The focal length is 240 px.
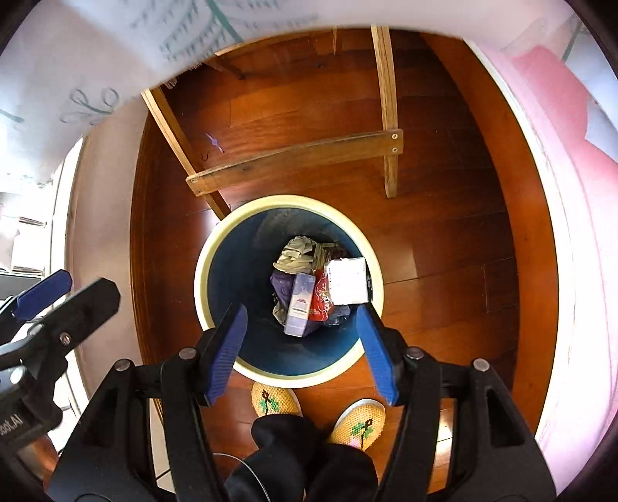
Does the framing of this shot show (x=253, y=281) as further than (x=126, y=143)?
No

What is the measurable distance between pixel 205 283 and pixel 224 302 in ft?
0.17

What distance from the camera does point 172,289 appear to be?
1.955 feet

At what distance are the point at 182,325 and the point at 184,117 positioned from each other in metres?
0.67

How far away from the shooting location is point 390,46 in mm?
239

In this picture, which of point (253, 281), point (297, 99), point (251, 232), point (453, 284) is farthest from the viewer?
point (297, 99)

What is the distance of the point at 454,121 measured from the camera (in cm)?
49.5

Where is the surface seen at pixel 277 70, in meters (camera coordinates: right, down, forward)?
(-0.085, -0.554, 0.622)

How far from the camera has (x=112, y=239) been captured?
48.1 centimetres

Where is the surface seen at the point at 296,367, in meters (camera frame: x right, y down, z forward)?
(-0.011, 0.174, 0.300)

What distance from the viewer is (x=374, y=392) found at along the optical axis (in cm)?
45.4

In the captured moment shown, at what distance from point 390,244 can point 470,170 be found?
0.30 metres

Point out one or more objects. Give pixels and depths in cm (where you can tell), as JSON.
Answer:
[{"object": "purple box", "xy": [299, 304], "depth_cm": 37.6}, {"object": "red wrapper", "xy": [322, 299], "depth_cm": 38.4}, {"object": "white carton", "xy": [345, 279]}, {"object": "round bin", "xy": [204, 270], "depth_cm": 29.1}]

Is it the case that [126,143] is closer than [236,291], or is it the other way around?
[236,291]

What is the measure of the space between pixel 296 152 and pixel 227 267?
8.61 inches

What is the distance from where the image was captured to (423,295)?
0.47 m

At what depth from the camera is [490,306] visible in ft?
1.42

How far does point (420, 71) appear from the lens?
531mm
